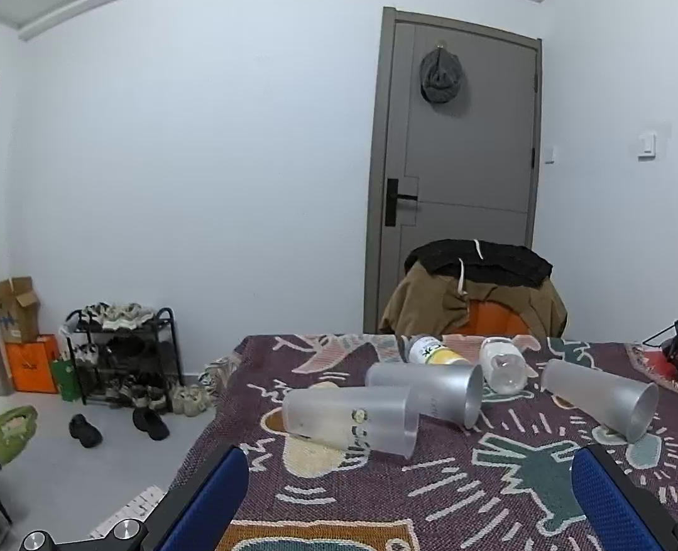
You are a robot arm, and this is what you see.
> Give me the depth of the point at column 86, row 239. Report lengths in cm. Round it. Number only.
182
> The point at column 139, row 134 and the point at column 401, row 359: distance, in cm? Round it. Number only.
183
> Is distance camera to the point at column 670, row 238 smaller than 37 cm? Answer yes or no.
no
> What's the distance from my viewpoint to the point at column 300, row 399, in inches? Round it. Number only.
17
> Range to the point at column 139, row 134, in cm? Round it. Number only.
173
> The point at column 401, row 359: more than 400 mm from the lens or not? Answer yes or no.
yes
